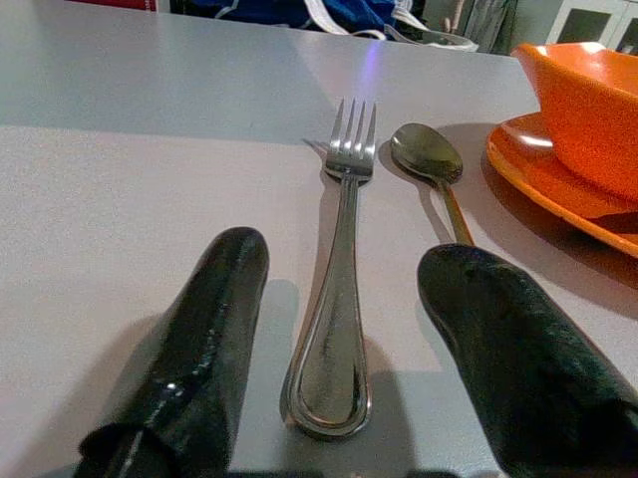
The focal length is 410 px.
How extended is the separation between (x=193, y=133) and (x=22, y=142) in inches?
3.26

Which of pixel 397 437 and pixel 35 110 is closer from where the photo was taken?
pixel 397 437

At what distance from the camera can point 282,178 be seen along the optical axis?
0.204 meters

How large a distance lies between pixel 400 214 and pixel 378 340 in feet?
0.262

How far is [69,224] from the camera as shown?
5.96 inches

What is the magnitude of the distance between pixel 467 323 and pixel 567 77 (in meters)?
0.168

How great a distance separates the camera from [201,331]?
0.213 feet

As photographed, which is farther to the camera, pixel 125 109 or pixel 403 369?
pixel 125 109

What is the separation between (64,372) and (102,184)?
0.322 feet

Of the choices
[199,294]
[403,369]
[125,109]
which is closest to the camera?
[199,294]

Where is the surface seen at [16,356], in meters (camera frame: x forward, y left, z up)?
(0.105, 0.079, -0.032)

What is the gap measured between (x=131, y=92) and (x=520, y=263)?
268 millimetres

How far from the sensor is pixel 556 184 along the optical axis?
23.3cm

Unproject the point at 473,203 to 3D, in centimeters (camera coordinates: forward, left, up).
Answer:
(21.1, -8.0, 1.6)

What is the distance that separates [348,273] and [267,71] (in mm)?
290

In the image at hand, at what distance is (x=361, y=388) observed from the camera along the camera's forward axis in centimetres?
11.1

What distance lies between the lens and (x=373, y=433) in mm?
103

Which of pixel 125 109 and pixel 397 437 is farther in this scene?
pixel 125 109

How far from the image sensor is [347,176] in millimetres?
206

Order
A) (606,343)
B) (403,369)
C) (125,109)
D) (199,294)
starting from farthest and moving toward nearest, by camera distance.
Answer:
(125,109), (606,343), (403,369), (199,294)

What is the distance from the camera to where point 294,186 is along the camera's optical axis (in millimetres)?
199

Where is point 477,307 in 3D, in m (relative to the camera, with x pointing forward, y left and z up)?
(0.078, -0.031, -0.014)

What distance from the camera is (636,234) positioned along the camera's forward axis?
0.194 m
